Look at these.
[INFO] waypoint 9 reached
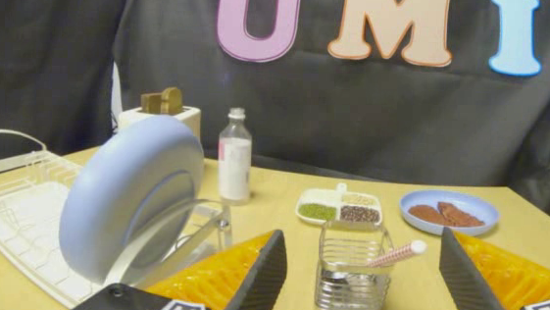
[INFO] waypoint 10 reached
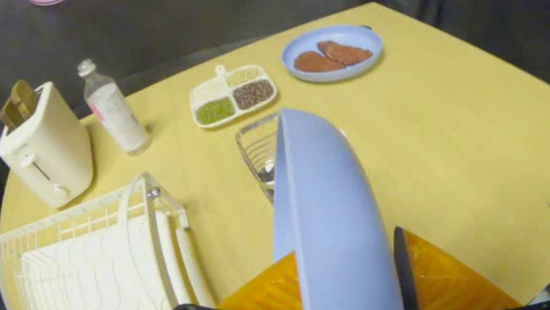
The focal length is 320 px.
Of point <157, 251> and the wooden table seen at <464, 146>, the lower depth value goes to point <157, 251>.
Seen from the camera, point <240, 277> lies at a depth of 343 mm.
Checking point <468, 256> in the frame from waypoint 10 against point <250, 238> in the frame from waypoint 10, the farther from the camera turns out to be point <250, 238> in the frame from waypoint 10.
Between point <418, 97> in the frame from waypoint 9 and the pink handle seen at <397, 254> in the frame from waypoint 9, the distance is 734 mm.
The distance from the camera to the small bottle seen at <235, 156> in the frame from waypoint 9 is 587 mm.
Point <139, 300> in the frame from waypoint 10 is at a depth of 341 mm.
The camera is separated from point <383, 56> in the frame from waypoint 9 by 836 mm.
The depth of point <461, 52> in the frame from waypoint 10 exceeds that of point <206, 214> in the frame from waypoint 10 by 94 mm.
